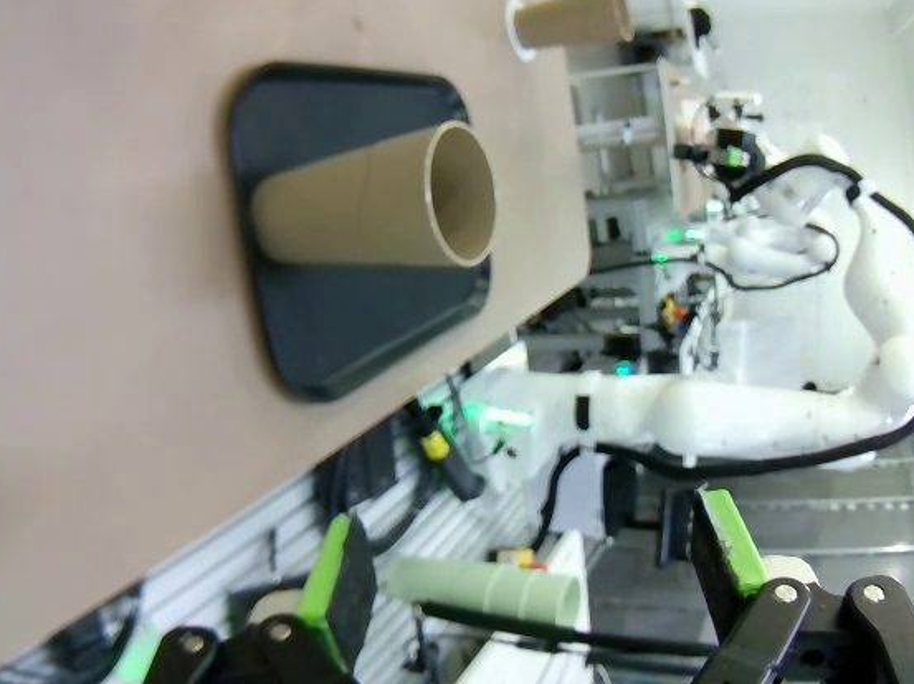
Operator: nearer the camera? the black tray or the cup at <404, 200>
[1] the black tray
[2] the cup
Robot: 2
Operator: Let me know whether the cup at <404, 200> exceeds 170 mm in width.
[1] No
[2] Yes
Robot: 1
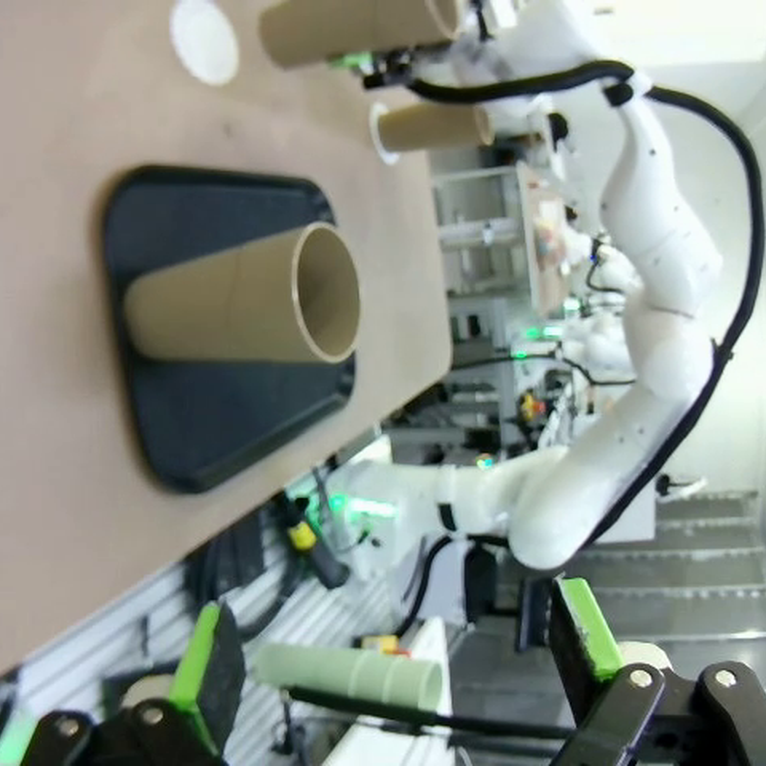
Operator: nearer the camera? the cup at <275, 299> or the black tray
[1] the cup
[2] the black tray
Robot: 1
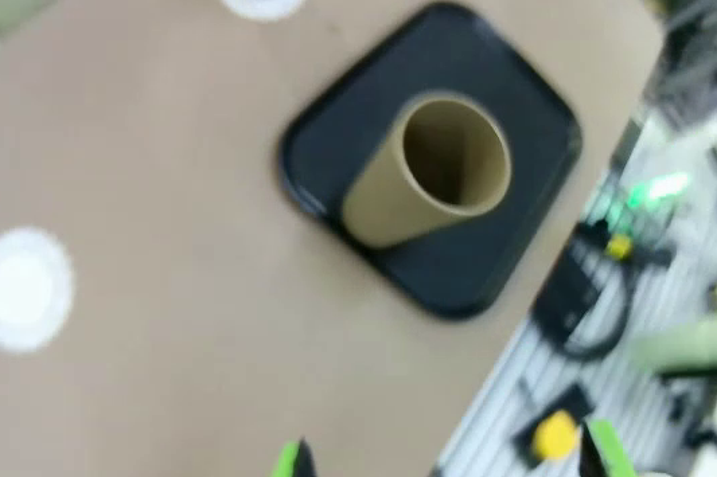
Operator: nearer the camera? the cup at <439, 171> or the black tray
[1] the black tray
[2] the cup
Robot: 2
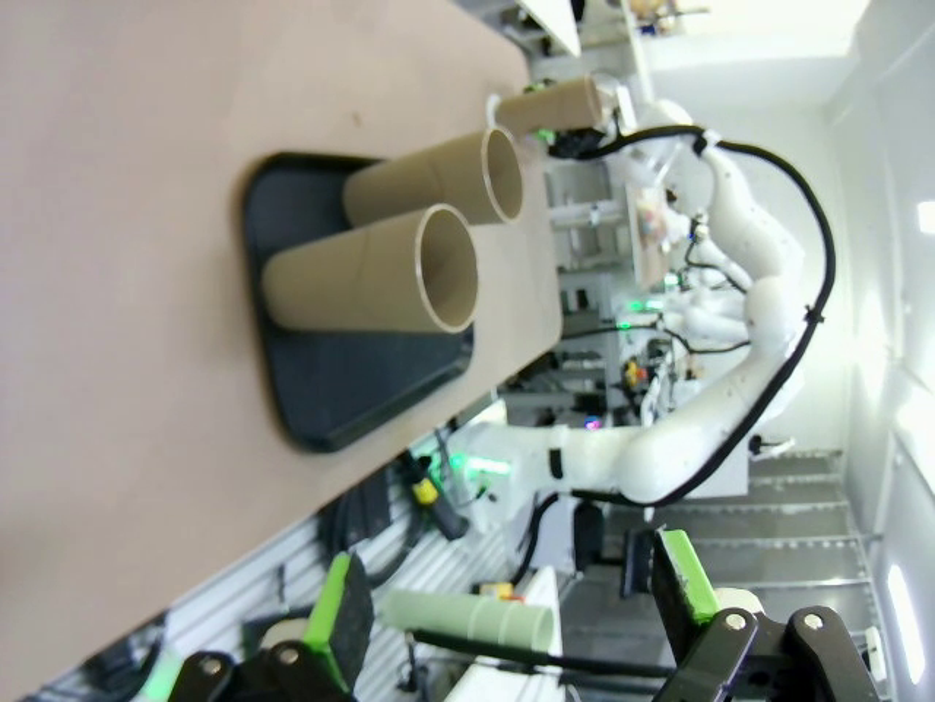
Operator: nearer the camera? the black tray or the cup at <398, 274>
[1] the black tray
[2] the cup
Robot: 2
